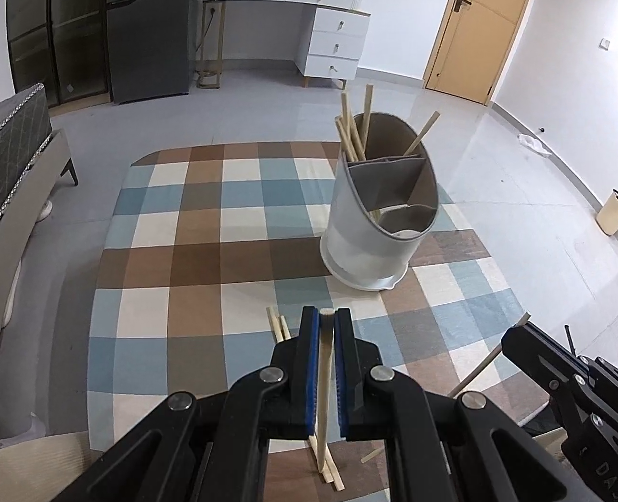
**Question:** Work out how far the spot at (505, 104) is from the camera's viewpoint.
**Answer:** about 227.8 cm

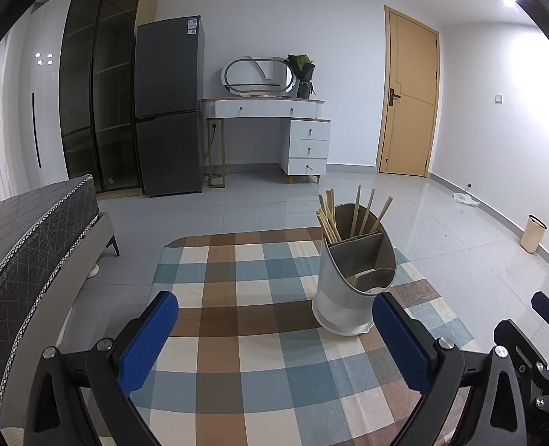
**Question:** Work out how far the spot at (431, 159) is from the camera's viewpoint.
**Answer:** about 260.1 cm

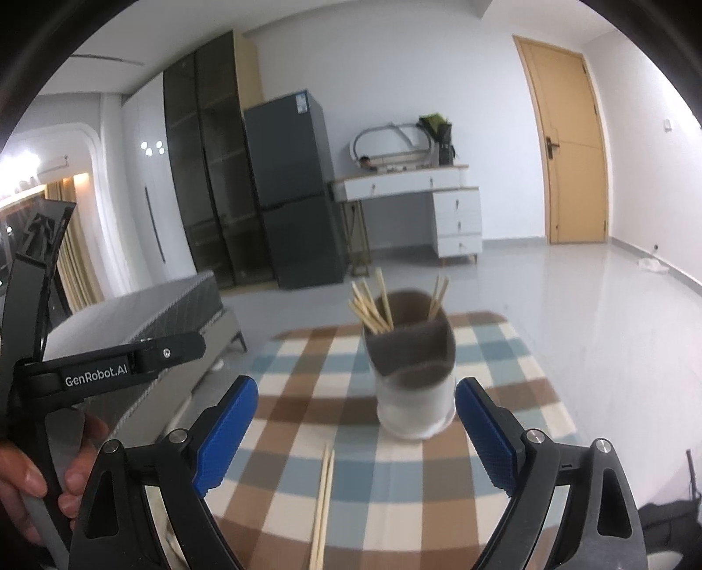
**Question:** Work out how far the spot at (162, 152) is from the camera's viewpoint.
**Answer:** about 162.4 cm

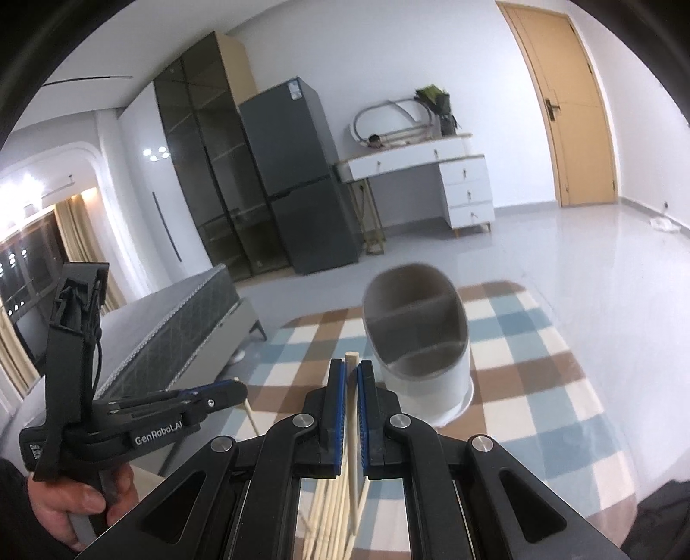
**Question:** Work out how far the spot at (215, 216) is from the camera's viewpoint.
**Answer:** about 193.8 cm

